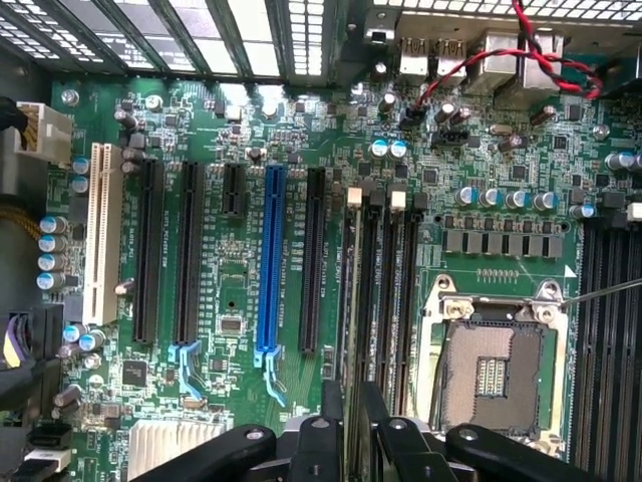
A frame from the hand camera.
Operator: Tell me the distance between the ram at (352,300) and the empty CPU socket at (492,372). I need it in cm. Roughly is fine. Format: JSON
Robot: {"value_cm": 8}
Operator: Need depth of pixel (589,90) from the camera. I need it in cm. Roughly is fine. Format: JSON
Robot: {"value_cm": 20}
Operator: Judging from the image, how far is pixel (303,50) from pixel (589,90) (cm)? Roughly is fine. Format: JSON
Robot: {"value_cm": 15}
